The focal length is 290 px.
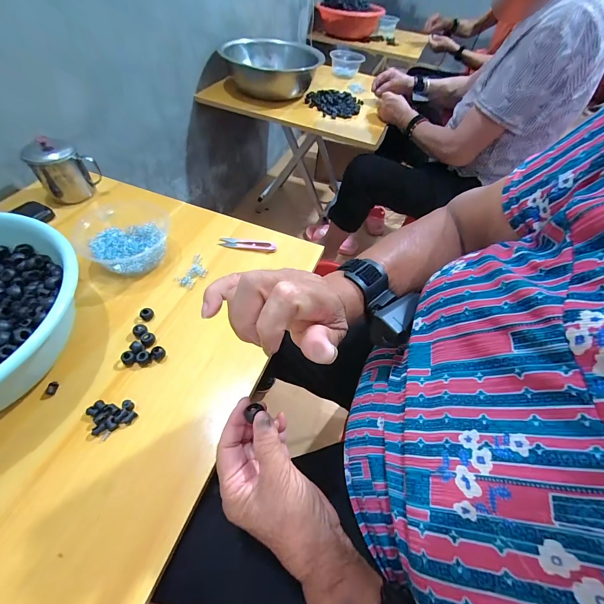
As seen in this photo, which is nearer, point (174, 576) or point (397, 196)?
point (174, 576)

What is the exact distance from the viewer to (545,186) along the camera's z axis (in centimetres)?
21.7

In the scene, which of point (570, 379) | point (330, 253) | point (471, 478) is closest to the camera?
point (570, 379)

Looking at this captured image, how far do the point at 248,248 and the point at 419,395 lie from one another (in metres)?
0.38

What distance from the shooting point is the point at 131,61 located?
763mm

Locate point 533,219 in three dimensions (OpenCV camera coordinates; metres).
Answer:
(0.183, -0.065, 0.227)

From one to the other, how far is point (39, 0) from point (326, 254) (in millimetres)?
987

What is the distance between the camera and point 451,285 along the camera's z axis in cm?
23.6

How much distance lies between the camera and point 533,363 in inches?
6.33

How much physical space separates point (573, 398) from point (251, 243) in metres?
0.46

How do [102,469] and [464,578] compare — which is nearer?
[464,578]

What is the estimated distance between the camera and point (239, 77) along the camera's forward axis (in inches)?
33.08

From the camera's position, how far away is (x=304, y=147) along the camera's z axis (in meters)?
1.09

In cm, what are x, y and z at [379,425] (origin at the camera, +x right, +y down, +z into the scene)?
(7.5, 11.8, 27.8)

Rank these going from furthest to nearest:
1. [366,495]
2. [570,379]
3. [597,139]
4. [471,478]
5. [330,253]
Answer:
[330,253] > [366,495] > [597,139] > [471,478] > [570,379]

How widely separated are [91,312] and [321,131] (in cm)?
76.4

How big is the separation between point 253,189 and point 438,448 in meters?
1.45

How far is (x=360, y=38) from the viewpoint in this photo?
1519 millimetres

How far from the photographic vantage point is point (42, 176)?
0.49 meters

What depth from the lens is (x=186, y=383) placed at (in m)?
0.37

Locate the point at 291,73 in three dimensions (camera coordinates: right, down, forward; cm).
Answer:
(-2.9, -65.8, 83.0)

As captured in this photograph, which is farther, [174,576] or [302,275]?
[174,576]

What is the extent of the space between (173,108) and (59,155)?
46.2 centimetres
